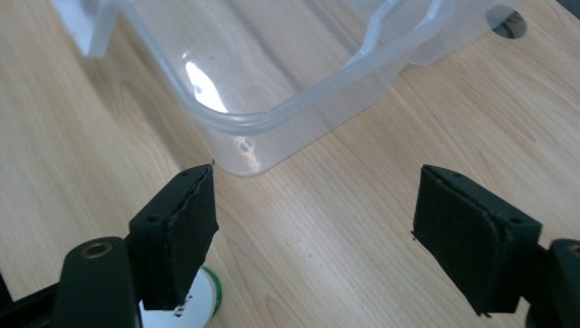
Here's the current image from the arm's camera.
Is the camera closer to the spot at 171,94 than to the spot at 49,261?
A. Yes
B. No
B
Is the camera closer to the spot at 182,111 than to the spot at 487,215?
A. Yes
B. No
B
Is the camera closer to the spot at 201,43 than to the spot at 214,163?
A. No
B. Yes
A
If I drew a straight line from the spot at 49,261 to the spot at 294,223, how long would it be?
A. 339 millimeters
B. 171 millimeters
B
